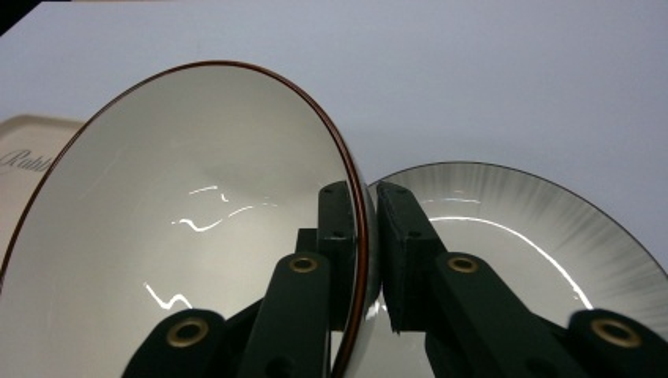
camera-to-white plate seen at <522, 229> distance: 19 cm.
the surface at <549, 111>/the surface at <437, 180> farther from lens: The surface at <549, 111>.
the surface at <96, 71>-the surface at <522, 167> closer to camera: The surface at <522, 167>.
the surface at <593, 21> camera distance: 29 cm.
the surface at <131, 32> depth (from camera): 43 cm.
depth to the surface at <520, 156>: 23 cm.
